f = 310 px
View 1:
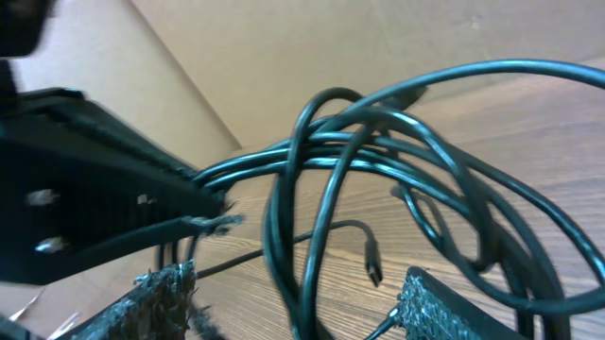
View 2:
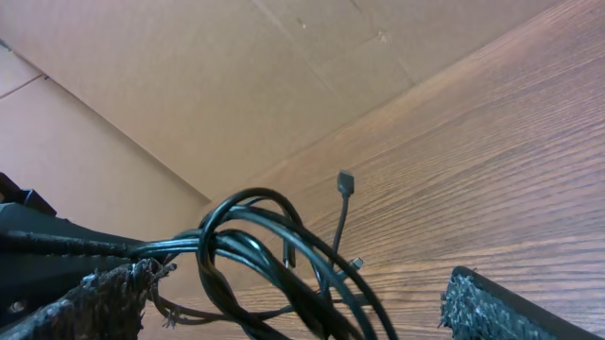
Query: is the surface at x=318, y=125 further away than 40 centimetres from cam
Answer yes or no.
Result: Yes
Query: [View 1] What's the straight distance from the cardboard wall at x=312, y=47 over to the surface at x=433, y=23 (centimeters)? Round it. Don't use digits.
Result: Twenty-six centimetres
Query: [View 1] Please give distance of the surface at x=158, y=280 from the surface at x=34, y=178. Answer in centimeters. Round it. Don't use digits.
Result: Seven centimetres
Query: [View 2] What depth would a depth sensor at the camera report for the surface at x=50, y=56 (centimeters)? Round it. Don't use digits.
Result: Eighty-four centimetres
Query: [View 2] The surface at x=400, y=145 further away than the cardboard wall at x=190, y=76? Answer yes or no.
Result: No
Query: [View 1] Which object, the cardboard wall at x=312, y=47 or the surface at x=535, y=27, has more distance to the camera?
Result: The cardboard wall at x=312, y=47
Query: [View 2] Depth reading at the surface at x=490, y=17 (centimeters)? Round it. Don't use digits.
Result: Forty-eight centimetres
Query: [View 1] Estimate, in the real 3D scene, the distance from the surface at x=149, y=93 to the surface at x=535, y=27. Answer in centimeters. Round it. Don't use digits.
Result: Ninety-seven centimetres
